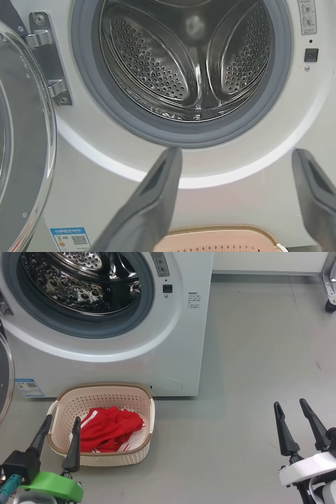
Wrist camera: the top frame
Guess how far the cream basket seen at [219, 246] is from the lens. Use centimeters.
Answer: 52.7 centimetres.
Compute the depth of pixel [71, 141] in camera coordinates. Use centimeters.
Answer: 49.7 centimetres.
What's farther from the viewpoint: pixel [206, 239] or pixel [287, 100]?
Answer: Pixel [206, 239].
